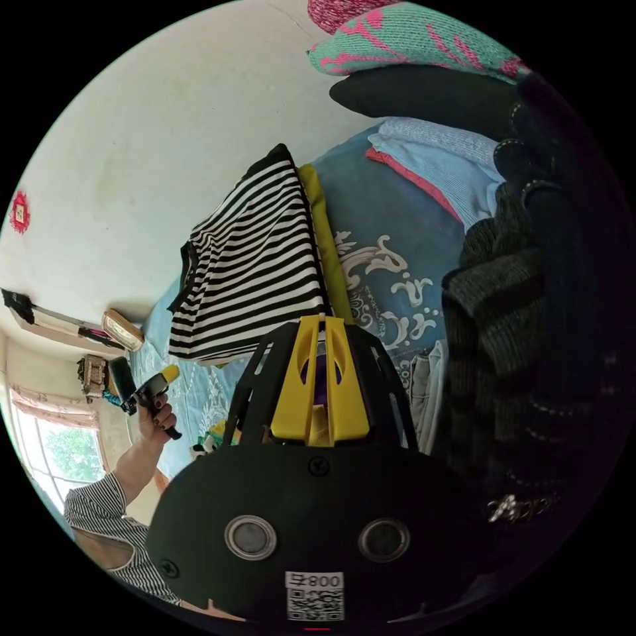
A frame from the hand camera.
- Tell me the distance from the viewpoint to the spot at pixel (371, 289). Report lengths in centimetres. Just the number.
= 26.8
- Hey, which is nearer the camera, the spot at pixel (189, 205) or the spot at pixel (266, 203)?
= spot at pixel (266, 203)
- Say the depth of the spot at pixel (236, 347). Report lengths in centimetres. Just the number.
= 26.0
